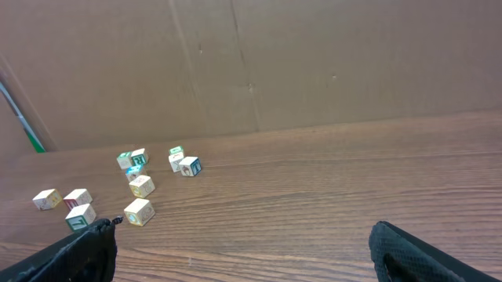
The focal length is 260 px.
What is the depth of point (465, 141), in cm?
42.9
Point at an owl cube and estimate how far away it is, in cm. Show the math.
Location: (138, 211)
Endpoints: (131, 203), (148, 220)
Size in the image = sqrt((148 - 131)**2 + (220 - 203)**2) = 24 px
Actual size ~ 3.8 cm
Depth = focal length * actual size / size in the image = 260 * 3.8 / 24 = 41.2 cm
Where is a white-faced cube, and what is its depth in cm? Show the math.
Location: (190, 168)
Endpoints: (180, 166), (201, 166)
Size in the image = 201 - 180 = 21 px
Actual size ~ 4.2 cm
Depth = focal length * actual size / size in the image = 260 * 4.2 / 21 = 52.0 cm
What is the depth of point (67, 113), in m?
0.836
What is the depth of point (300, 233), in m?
0.325
